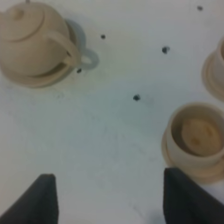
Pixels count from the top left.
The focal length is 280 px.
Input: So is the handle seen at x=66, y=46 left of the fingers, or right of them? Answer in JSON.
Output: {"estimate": "left"}
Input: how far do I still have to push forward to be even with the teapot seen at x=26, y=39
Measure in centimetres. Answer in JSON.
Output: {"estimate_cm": 21.4}
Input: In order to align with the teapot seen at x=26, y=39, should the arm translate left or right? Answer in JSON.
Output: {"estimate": "left"}
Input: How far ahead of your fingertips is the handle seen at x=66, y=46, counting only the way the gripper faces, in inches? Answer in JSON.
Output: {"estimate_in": 8.3}
